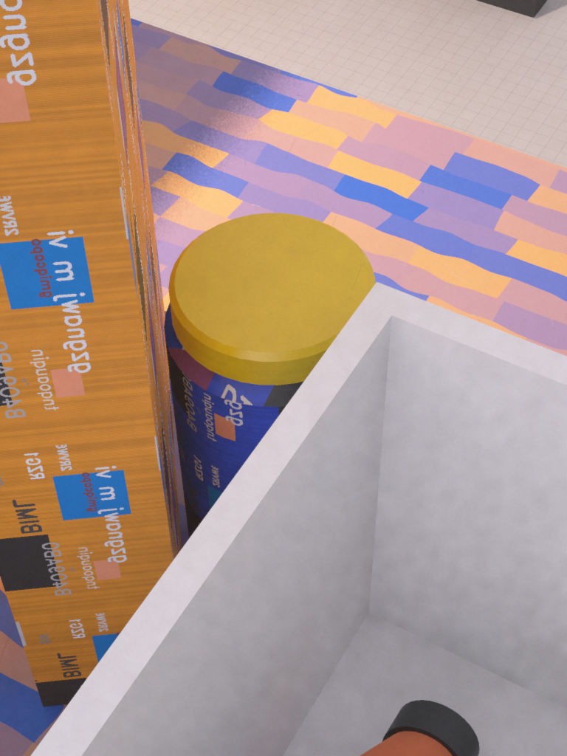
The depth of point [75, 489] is 38 centimetres.
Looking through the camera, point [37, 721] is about 48 centimetres away.
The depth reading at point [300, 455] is 35 centimetres.
